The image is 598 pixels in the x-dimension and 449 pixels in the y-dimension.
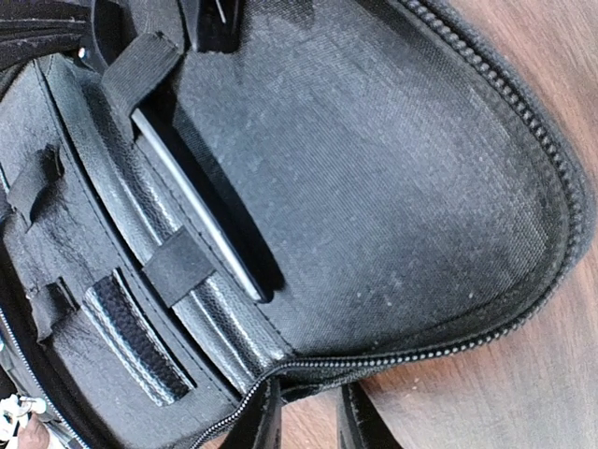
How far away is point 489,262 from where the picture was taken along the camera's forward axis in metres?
0.060

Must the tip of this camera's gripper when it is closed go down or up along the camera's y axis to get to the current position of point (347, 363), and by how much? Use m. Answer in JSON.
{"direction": "up", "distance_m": 0.019}

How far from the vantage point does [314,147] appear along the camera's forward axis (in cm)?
6.8

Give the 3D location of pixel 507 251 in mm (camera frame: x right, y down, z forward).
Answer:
(44, 6, 58)

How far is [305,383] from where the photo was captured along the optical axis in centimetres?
8.6

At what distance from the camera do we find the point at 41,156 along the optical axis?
0.106m

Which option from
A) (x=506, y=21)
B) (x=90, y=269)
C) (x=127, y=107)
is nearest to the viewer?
(x=506, y=21)

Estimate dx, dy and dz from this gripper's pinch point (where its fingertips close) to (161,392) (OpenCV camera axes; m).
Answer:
(-0.056, 0.011, 0.010)

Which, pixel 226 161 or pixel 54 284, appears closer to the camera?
pixel 226 161

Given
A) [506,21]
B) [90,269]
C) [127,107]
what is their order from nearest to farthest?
[506,21], [127,107], [90,269]

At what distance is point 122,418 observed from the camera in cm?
12.0

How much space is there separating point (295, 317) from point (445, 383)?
47mm

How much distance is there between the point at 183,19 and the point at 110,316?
104 mm

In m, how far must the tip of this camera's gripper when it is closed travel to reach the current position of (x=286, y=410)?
0.021

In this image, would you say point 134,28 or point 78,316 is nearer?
point 134,28

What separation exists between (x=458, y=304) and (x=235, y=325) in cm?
6.3

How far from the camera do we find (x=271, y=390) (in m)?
0.083

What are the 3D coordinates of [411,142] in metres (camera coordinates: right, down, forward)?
(0.022, -0.016, 0.060)

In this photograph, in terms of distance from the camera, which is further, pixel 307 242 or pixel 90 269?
pixel 90 269

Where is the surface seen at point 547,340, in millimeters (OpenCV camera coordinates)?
(62, 30, 60)

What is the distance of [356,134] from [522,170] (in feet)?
0.118

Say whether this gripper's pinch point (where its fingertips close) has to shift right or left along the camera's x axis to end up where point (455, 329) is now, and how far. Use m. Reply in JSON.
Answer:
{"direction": "right", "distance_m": 0.034}

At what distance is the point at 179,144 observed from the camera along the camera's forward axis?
78 millimetres

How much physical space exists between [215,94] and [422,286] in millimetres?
68

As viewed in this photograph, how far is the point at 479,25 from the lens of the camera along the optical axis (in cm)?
4.9

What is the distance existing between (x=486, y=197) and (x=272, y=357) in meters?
0.072

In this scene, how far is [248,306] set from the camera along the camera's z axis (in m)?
0.087
